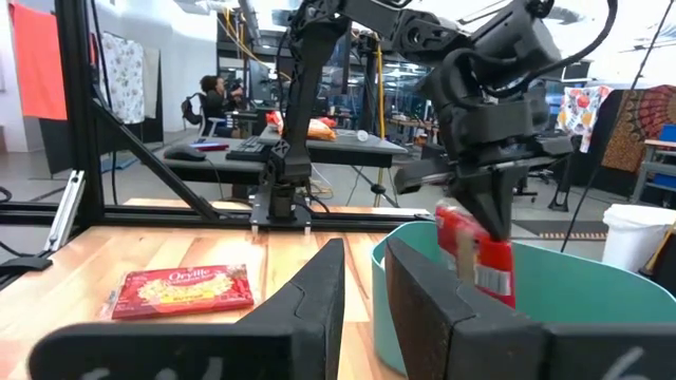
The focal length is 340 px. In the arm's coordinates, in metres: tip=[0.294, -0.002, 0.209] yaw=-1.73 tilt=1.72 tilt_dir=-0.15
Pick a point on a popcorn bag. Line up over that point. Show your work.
Popcorn bag: pixel (476, 253)
Going straight down, the gripper lands: below the picture
Offset right in the picture: about 0.146 m
Offset up in the picture: about 0.228 m
Picture right, in the arm's axes = (cos(yaw), sin(yaw)) = (cos(-1.73), sin(-1.73)) = (-0.159, -0.987)
Picture up, in the arm's axes = (-sin(yaw), cos(yaw)) = (0.987, -0.159)
Move = offset right * picture right + offset up * picture up = 0.146 * (-0.159, -0.987) + 0.228 * (0.987, -0.159) = (0.202, -0.180) m
New position = tip + move = (0.294, -0.002) + (0.202, -0.180) = (0.496, -0.182) m
Distance to move = sqrt(0.202^2 + (-0.180)^2) = 0.271 m
Lined up already (within 0.02 m)? 0.271 >= 0.02, so no
